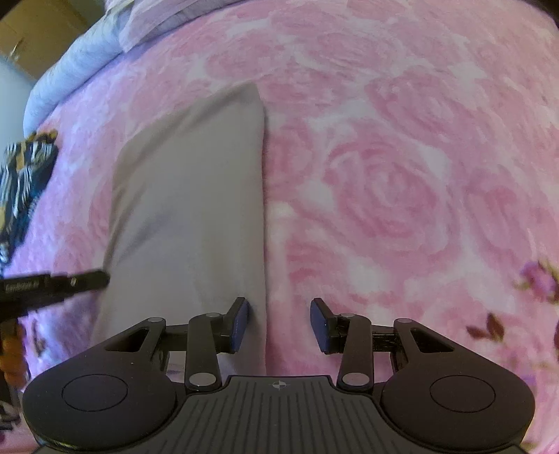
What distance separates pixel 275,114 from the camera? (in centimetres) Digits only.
23.0

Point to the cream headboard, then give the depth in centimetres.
Not found

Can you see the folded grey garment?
Yes

